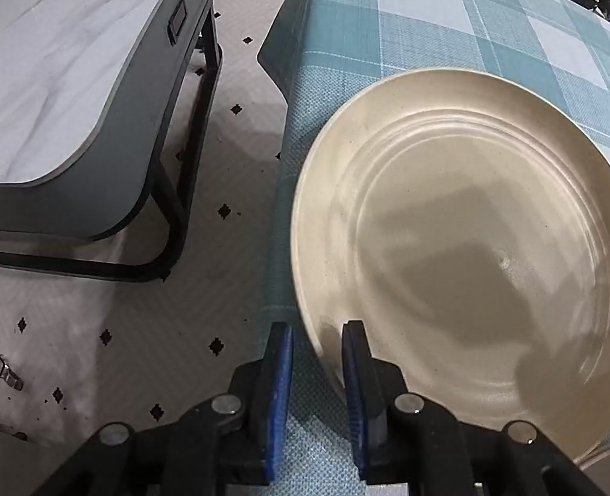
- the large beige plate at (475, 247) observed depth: 0.157 m
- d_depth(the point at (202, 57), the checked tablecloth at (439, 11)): 0.516 m
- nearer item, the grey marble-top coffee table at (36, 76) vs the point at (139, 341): The grey marble-top coffee table at (36, 76)
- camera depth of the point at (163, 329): 0.547 m
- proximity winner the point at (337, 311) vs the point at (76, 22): The point at (337, 311)
